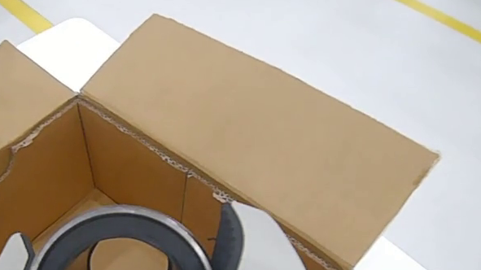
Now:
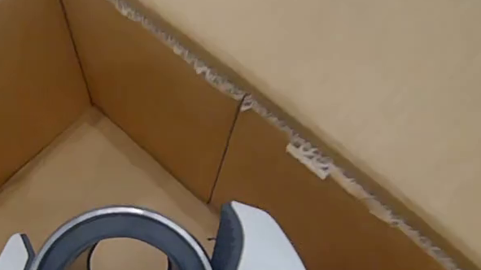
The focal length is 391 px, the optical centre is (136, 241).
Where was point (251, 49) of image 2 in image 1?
[189, 146]
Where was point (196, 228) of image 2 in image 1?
hidden
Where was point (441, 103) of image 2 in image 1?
[284, 167]
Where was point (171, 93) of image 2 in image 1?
[149, 173]
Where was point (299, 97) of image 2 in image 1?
[215, 168]
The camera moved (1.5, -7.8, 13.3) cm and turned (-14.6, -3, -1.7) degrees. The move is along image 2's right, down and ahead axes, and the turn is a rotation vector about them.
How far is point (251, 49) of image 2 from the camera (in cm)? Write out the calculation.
Match in image 1: (189, 146)
Lens distortion: too large to triangulate
Depth ≈ 17.4 cm
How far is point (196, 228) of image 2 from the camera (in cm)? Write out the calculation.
Match in image 1: hidden, so can't triangulate
Depth ≈ 32.4 cm
